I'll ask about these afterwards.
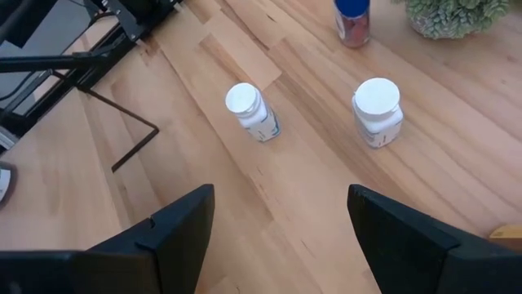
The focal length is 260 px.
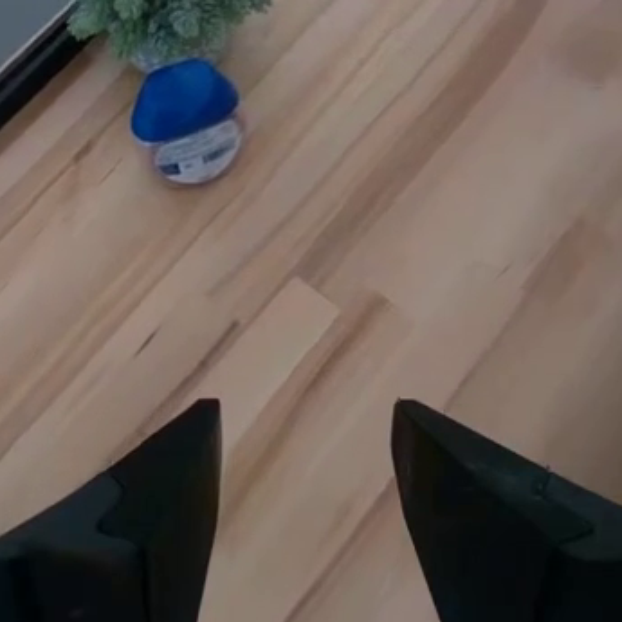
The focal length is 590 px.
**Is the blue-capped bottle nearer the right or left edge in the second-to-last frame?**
Right.

